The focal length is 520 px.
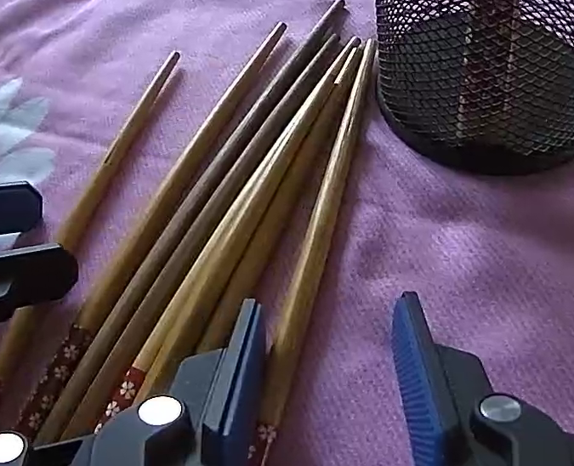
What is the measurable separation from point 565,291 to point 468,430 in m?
0.061

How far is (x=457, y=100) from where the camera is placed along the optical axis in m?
0.132

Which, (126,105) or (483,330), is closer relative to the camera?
(483,330)

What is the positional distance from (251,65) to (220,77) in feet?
0.045

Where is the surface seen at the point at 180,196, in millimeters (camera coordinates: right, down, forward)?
(-33, -11, 159)

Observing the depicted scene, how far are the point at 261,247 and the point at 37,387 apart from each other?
0.074m

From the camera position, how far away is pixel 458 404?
8.2 centimetres

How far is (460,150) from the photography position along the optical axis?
0.468ft

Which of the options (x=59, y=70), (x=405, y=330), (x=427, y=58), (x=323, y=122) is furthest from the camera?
(x=59, y=70)

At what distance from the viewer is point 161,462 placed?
7.4 centimetres

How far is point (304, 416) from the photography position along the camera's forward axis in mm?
115

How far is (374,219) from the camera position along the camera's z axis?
0.466ft

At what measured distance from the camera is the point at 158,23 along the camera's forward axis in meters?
0.222

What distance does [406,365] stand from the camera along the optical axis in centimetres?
10.0

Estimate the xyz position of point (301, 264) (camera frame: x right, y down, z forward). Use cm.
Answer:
(0.4, 0.8, 13.4)

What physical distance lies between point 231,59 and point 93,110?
0.192 feet

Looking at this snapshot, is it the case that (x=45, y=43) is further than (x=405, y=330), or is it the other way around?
(x=45, y=43)

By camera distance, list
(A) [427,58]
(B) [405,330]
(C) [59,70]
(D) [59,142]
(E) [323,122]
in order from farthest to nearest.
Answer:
(C) [59,70], (D) [59,142], (E) [323,122], (A) [427,58], (B) [405,330]

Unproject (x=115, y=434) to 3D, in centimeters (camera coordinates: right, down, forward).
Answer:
(-2.7, 3.2, 7.5)

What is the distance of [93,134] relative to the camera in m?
0.185

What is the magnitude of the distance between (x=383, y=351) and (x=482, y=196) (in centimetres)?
5.3

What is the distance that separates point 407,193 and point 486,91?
37 mm

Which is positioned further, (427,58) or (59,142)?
(59,142)
